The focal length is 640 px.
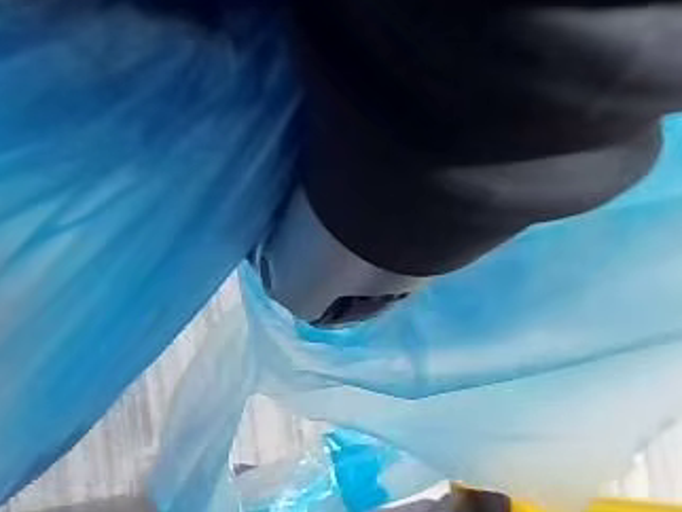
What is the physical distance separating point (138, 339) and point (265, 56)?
48mm

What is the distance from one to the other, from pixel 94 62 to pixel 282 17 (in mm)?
26

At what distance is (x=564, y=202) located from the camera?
77 mm

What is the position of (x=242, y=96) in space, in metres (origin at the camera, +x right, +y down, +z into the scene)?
(-0.013, -0.022, 0.085)

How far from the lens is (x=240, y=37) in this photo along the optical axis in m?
0.081

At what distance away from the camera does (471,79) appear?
2.36 inches

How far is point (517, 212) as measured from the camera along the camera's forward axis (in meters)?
0.077

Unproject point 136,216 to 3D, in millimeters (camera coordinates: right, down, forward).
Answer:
(-29, -6, 91)

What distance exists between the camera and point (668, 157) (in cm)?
11.1

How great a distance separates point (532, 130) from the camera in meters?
0.065

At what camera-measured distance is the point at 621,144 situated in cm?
7.1

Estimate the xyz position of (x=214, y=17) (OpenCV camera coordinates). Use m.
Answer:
(-0.016, -0.031, 0.080)

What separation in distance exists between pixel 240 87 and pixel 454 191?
3.2cm

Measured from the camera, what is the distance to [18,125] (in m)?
0.084

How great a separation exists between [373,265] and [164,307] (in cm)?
3.3

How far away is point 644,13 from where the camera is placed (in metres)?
0.054
